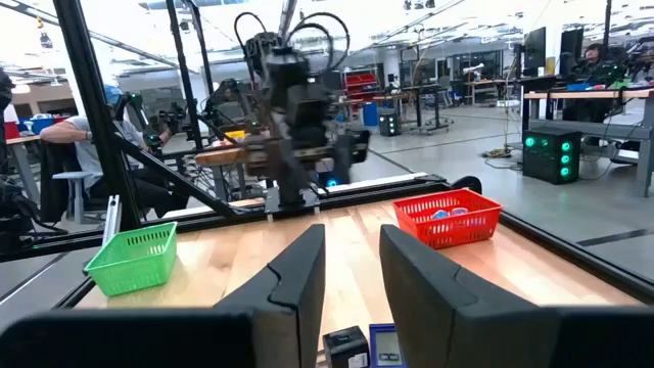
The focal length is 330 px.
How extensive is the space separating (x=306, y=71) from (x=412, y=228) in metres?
0.289

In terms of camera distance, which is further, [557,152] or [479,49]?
[479,49]

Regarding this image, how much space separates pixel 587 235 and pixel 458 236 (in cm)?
216.1

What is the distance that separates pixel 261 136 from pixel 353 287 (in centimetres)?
24.1

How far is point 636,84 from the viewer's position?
2597mm

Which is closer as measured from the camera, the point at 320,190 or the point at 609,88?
the point at 320,190

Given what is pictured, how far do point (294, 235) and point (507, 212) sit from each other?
0.394m

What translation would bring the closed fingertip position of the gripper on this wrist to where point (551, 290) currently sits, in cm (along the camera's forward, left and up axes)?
(29.1, -26.4, -11.5)

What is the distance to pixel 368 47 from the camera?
16.721 ft

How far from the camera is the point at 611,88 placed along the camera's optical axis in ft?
8.568

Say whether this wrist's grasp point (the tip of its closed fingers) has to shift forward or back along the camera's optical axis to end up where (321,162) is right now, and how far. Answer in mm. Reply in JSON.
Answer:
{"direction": "forward", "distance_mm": 341}

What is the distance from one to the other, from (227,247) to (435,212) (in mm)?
399

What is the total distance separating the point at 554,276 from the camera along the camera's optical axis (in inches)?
16.74

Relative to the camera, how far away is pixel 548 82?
335.7 centimetres

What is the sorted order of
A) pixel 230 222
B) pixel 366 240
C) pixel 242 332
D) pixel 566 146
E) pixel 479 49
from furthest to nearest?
pixel 479 49 > pixel 566 146 > pixel 230 222 > pixel 366 240 > pixel 242 332

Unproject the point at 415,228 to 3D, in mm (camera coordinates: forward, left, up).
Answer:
(515, -139, -74)

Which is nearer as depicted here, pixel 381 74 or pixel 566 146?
pixel 566 146

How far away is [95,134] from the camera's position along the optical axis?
0.667 metres

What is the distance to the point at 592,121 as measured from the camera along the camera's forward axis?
2.957 m

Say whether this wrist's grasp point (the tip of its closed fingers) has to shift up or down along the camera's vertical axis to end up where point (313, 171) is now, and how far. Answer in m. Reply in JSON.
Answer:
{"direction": "up", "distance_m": 0.031}

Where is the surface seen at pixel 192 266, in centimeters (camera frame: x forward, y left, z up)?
(57.6, 23.2, -14.9)

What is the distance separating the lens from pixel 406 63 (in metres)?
5.212

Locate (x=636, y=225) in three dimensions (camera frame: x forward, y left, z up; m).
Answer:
(2.139, -2.016, -0.289)

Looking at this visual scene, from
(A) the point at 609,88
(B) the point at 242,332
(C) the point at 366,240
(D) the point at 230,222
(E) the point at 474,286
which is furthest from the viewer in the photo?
(A) the point at 609,88

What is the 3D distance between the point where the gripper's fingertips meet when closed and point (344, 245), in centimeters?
48.5

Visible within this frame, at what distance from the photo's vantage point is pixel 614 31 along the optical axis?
3263 millimetres

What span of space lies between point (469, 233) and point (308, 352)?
51.1 cm
